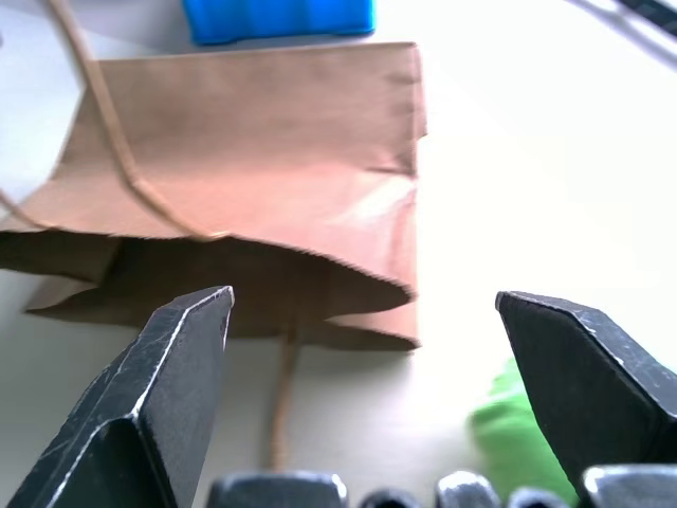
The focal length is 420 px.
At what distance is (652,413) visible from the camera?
2.29 inches

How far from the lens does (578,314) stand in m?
0.074

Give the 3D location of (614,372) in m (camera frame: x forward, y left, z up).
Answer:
(0.063, -0.043, -0.018)

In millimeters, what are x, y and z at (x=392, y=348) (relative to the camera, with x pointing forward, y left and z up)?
(172, -25, -39)

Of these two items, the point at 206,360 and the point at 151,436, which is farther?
the point at 206,360

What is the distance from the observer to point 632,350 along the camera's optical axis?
0.065 meters

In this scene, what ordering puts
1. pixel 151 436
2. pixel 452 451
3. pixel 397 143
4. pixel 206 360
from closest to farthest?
pixel 151 436 < pixel 206 360 < pixel 452 451 < pixel 397 143

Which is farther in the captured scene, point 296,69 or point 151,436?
point 296,69

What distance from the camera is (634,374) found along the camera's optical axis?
0.199 feet

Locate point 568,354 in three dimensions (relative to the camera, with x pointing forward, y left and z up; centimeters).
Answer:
(7.4, -4.2, -1.8)

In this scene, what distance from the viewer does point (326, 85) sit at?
8.91 inches

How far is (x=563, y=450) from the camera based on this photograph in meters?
0.076

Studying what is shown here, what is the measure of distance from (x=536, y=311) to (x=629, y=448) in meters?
0.029

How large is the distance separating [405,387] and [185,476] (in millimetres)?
110

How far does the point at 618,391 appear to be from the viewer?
63mm

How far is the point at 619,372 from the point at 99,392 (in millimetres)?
77

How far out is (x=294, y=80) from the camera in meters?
0.228

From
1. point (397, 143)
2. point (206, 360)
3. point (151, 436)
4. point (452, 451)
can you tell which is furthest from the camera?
point (397, 143)

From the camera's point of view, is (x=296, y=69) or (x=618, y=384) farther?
(x=296, y=69)

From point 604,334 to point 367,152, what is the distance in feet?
0.502

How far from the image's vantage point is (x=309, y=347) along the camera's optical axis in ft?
0.564

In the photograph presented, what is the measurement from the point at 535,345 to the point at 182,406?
2.73 inches

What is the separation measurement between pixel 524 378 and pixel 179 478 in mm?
71
